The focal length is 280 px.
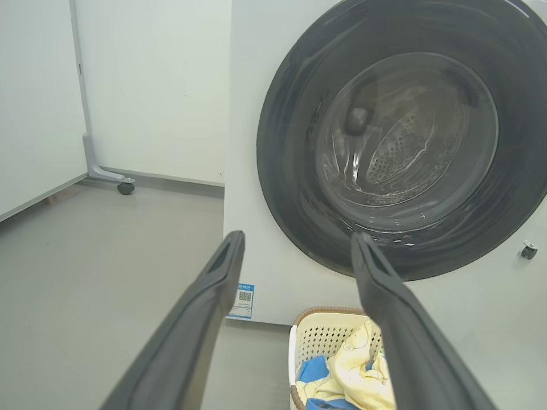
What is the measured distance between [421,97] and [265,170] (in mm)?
283

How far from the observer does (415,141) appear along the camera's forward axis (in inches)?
18.90

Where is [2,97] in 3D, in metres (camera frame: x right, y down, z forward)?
(-0.766, -0.304, 0.804)

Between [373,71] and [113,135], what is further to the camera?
[113,135]

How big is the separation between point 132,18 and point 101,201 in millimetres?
698

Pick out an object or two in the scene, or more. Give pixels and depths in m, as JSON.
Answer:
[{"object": "door", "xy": [531, 171], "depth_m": 0.408}]

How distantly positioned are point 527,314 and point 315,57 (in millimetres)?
1005

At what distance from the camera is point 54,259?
2.760 feet

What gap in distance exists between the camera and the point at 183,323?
7.9 cm

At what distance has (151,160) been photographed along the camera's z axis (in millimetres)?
1237

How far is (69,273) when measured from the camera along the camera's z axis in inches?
31.36

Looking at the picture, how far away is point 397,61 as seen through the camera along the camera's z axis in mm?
405

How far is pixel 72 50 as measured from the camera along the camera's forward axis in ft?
3.342

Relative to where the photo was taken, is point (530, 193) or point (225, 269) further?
point (530, 193)

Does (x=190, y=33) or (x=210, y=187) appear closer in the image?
(x=190, y=33)

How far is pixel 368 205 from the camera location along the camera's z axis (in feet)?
1.776

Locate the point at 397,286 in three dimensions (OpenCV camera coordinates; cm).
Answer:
(3.6, 2.4, 7.8)

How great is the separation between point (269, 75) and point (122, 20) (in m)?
0.909
